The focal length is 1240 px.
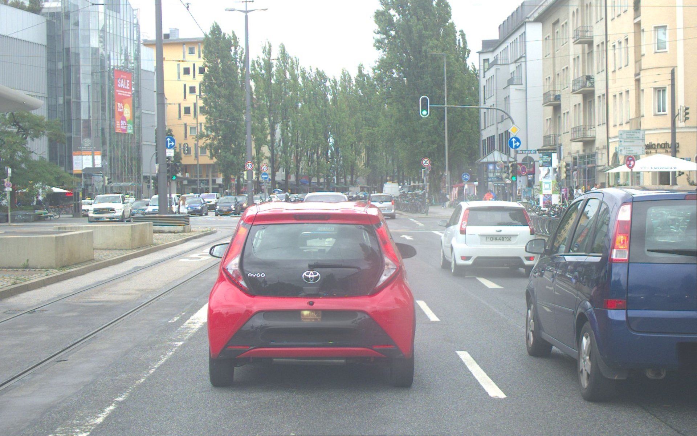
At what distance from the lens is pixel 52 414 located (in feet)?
28.2

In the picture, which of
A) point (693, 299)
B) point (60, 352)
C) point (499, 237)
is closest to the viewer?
point (693, 299)

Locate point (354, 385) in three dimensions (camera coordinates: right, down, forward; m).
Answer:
(0.07, 1.36, 9.94)

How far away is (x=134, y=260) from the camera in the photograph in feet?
95.1

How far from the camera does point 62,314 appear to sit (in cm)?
1571

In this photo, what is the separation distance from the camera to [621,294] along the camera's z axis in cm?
841

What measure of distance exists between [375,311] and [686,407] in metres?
2.38

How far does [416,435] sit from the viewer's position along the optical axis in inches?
313

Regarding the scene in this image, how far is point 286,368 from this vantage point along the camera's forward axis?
9.30 meters

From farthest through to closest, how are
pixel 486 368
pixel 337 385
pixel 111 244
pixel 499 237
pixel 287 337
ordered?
pixel 111 244
pixel 499 237
pixel 486 368
pixel 337 385
pixel 287 337

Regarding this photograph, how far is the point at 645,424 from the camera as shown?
8.47 meters

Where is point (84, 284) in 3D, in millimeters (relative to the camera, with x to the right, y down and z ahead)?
(-4512, 1216, 21457)

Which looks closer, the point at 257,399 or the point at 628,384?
the point at 628,384

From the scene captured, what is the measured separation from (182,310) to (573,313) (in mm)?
7328

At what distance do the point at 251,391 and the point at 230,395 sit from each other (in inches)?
12.0

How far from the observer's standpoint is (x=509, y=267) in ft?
77.9

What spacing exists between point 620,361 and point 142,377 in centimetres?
400

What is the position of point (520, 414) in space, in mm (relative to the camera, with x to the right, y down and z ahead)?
(1222, 1399, 8747)

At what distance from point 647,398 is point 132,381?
4.05 meters

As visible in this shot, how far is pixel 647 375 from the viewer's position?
837cm

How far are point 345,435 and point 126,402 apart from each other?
201cm

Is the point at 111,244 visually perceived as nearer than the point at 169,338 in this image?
No

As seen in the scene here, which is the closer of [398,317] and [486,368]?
[398,317]
